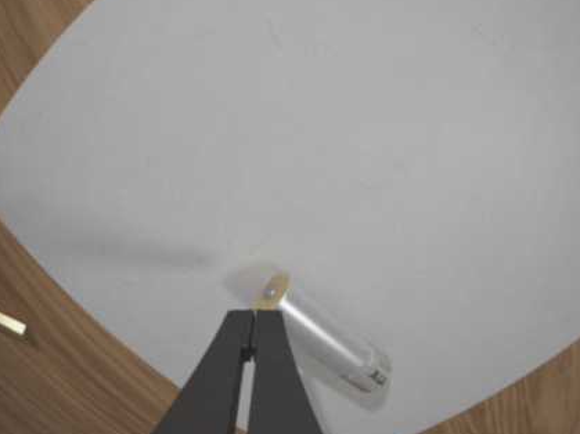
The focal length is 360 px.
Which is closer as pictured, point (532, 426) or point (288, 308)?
point (288, 308)

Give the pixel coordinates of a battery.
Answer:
[324,333]

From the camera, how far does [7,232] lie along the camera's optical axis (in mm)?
132

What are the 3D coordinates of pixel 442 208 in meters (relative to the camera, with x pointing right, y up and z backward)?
(0.059, 0.004, -0.132)

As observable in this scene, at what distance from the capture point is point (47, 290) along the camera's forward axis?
0.479 feet

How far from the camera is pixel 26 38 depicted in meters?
0.10

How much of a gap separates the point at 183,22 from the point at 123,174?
58 mm

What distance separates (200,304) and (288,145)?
7.9 centimetres

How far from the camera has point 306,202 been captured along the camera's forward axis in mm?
129

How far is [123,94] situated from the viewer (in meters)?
0.11

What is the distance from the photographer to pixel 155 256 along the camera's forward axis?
13.8cm

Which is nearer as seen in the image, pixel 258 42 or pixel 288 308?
pixel 258 42

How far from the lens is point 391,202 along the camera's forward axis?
130mm

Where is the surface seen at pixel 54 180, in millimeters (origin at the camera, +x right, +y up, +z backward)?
(-94, 15, -122)

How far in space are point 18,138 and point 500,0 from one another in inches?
7.48

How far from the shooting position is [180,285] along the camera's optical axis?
0.474 ft

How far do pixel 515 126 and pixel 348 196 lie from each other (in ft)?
0.24
